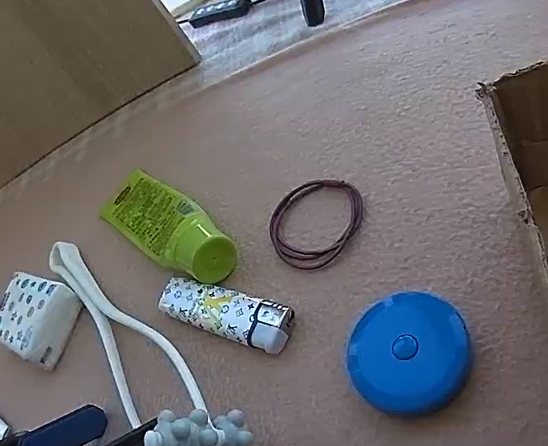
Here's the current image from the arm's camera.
At what distance from the camera does the surface at (453, 434) appear? Round it. 17 cm
Find the distance between the surface at (59, 336) and the camera. Round it. 30 cm
I want to know how far the surface at (440, 106) is from the camera. Round it. 26 cm
